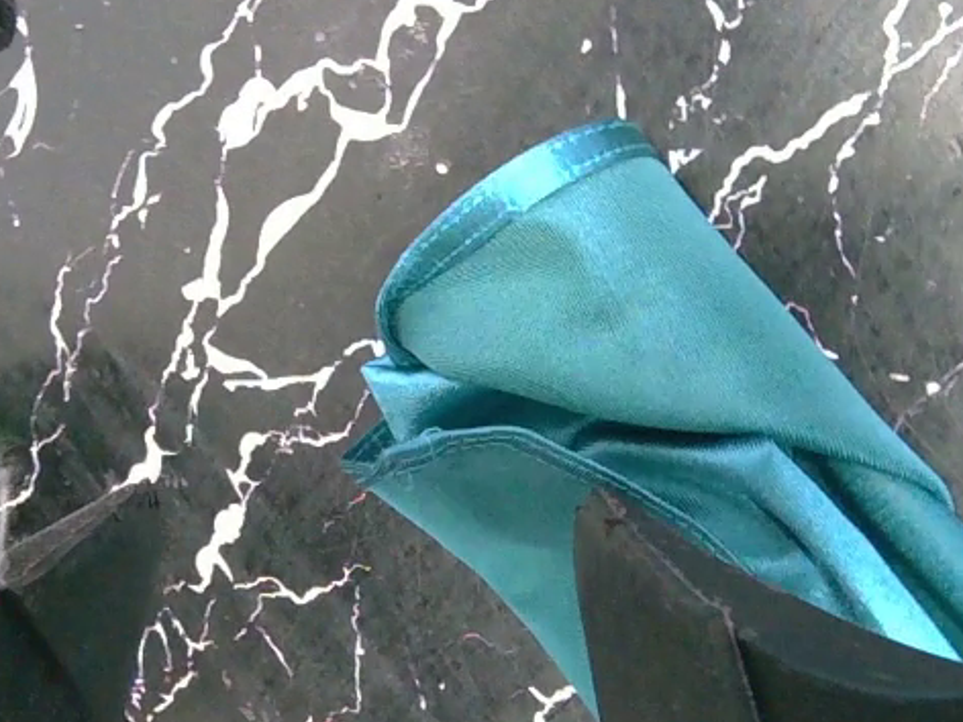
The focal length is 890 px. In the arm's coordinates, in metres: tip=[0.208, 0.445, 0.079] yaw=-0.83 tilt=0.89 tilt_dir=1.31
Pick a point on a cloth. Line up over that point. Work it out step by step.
Cloth: at (600, 362)
Spot straight below the gripper: (440, 475)
Error right in the picture ≈ 0.031 m
Error up in the picture ≈ 0.024 m
Picture right, in the arm's axes = (cos(yaw), sin(yaw)) = (cos(-0.83), sin(-0.83)) = (0.675, -0.738)
Picture up, in the arm's axes = (-sin(yaw), cos(yaw)) = (0.738, 0.675)
Move = error right · picture right + error up · picture up = 0.031 · (0.675, -0.738) + 0.024 · (0.738, 0.675) = (0.039, -0.007) m
Target = tip + move = (0.208, 0.445) + (0.039, -0.007) = (0.247, 0.438) m
Length of the move = √(0.039² + (-0.007)²) = 0.040 m
Lined up to begin with (within 0.02 m)? 0.040 ≥ 0.02, so no
